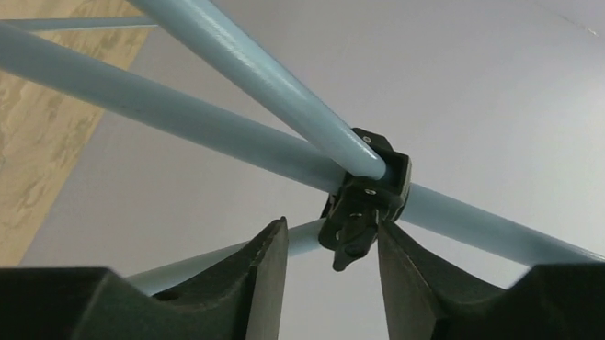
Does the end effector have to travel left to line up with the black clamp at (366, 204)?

No

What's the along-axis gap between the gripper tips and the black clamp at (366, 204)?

1.7 centimeters ahead.

